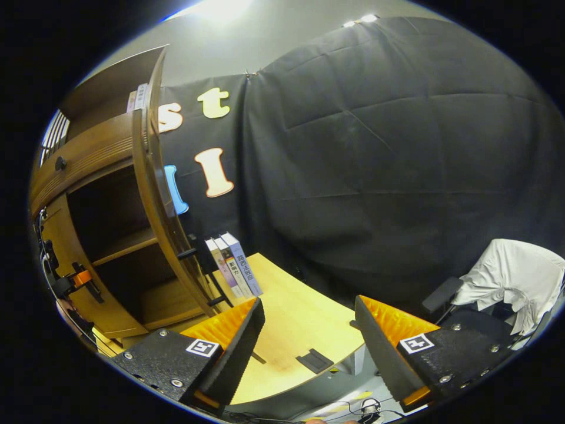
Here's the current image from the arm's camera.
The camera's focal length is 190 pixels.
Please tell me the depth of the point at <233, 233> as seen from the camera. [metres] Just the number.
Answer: 1.119
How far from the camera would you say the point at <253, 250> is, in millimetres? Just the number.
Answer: 1180
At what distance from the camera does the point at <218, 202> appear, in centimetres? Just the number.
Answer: 106.4
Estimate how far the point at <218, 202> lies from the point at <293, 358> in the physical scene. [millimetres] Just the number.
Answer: 958
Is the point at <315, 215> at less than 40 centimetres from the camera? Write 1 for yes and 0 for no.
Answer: 0
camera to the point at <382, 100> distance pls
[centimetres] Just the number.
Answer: 45.1
